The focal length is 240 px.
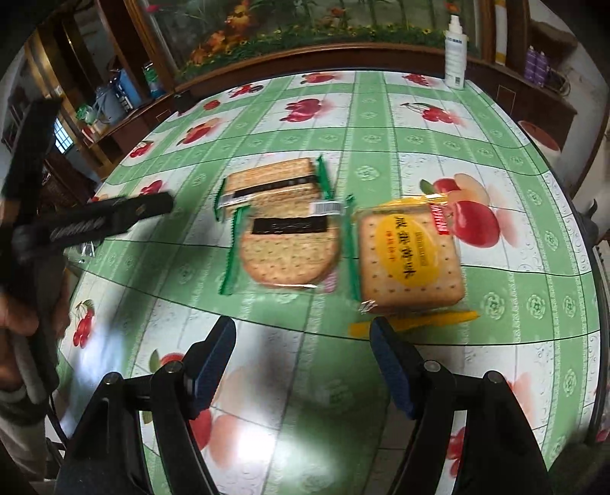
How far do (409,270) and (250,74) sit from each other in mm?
1281

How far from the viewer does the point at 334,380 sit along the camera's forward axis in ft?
0.41

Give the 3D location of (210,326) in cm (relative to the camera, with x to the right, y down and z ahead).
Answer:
(-6.8, 5.1, 16.0)

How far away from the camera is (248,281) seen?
0.567 feet

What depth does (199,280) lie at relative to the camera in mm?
183

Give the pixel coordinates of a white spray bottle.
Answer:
(456, 57)

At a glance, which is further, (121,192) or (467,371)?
(121,192)

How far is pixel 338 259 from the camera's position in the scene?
0.16 metres

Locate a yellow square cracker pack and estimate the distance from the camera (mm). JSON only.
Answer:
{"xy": [408, 259], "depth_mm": 136}

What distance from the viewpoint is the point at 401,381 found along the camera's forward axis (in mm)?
71

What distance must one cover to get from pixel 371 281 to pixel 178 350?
0.495 ft

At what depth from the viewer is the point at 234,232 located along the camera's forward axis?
0.18 metres

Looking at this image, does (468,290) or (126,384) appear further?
(468,290)

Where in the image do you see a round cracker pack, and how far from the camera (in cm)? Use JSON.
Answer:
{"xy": [290, 251], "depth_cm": 16.0}

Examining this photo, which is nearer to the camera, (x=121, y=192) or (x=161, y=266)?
(x=161, y=266)

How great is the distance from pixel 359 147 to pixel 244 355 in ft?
0.76

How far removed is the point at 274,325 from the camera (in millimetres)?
151

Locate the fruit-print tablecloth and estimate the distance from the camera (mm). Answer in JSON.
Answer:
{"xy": [381, 126], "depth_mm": 252}

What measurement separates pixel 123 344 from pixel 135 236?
14.0 cm

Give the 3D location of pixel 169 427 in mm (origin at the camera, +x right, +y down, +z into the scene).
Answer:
(-37, 47, 44)

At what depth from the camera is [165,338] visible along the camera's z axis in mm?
162
